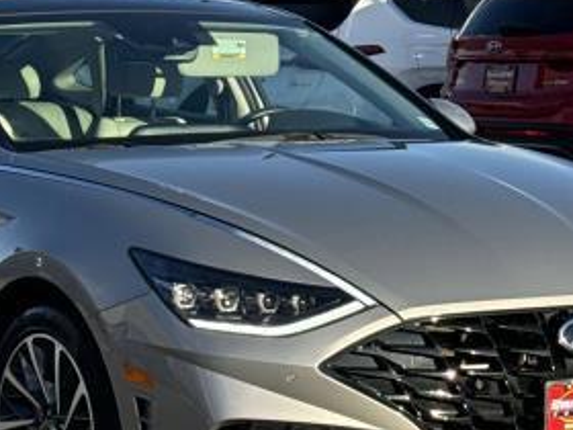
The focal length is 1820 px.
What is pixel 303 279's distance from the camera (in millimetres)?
4455

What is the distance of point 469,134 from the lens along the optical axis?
6.11 meters

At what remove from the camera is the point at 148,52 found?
589 cm

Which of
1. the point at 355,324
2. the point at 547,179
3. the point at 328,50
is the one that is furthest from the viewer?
the point at 328,50

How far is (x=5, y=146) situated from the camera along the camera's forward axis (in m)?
5.34

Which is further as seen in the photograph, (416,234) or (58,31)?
(58,31)

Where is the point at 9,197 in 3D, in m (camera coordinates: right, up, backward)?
(-0.78, 0.05, -5.10)

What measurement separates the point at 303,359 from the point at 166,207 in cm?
65

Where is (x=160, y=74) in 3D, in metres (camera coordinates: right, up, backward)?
(-0.40, 0.45, -5.84)

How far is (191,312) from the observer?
175 inches

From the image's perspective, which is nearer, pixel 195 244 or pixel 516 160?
pixel 195 244

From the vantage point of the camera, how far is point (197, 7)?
6349mm

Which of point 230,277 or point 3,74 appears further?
point 3,74

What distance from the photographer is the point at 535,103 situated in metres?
11.4

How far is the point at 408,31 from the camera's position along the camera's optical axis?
46.1 ft

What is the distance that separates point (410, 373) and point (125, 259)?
2.57 feet

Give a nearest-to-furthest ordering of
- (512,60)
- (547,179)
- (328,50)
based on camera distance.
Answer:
(547,179), (328,50), (512,60)

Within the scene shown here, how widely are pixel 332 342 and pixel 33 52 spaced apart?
189 centimetres

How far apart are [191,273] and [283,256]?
23cm

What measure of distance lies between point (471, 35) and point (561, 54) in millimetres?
771

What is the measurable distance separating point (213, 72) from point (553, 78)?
580 cm

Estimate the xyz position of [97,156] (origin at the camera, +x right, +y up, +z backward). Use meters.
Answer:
(-0.55, 0.17, -5.25)

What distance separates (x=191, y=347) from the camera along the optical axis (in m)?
4.38
